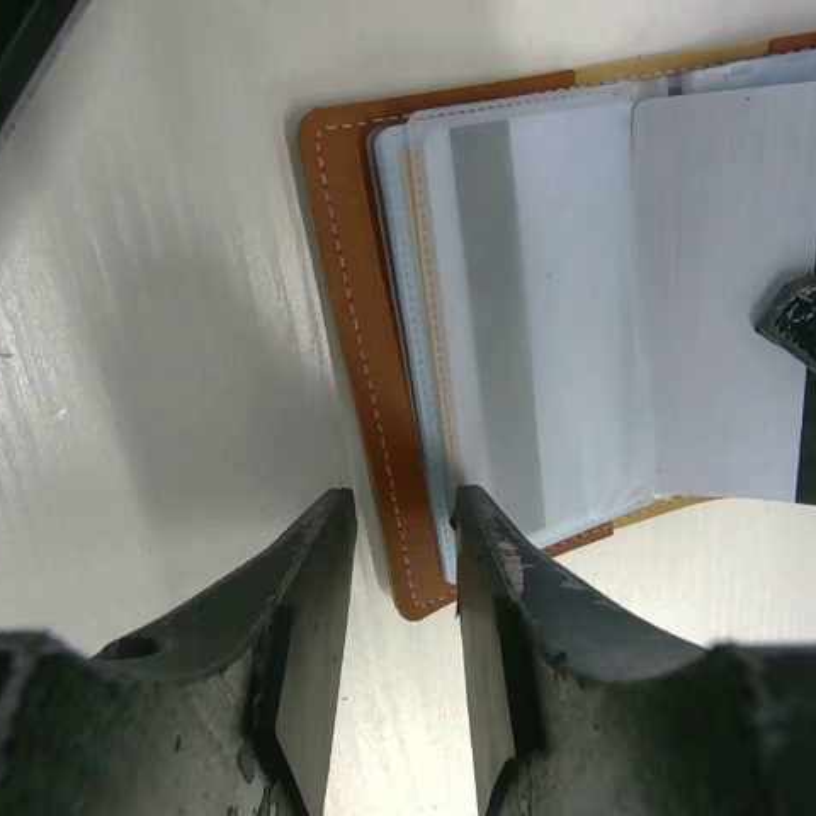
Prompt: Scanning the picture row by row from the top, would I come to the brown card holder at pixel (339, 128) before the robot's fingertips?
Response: yes

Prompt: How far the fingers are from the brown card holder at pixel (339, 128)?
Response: 72 mm

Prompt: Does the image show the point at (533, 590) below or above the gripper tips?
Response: below

